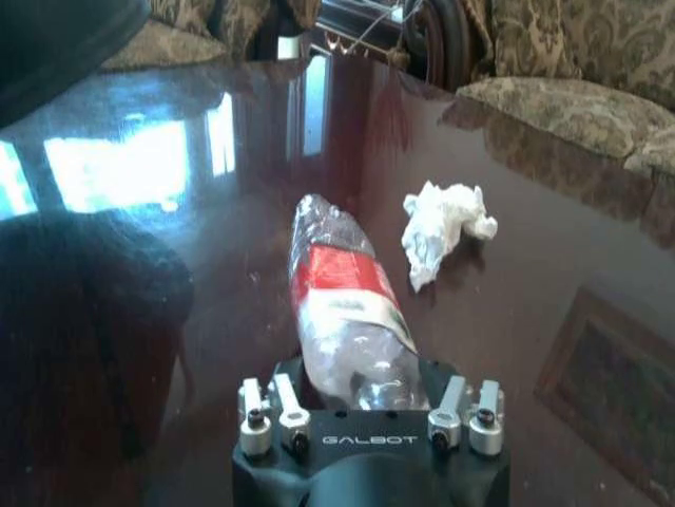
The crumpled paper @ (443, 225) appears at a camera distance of 297 mm.
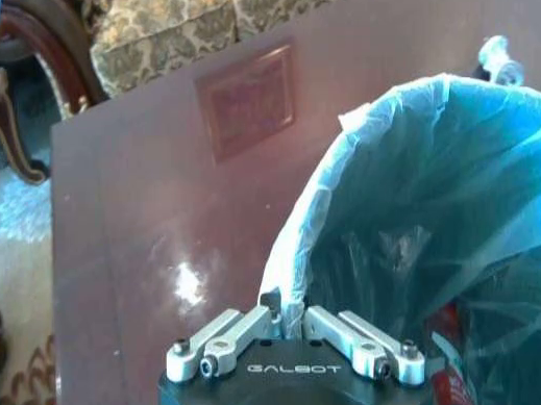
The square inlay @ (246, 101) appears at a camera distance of 805 mm.
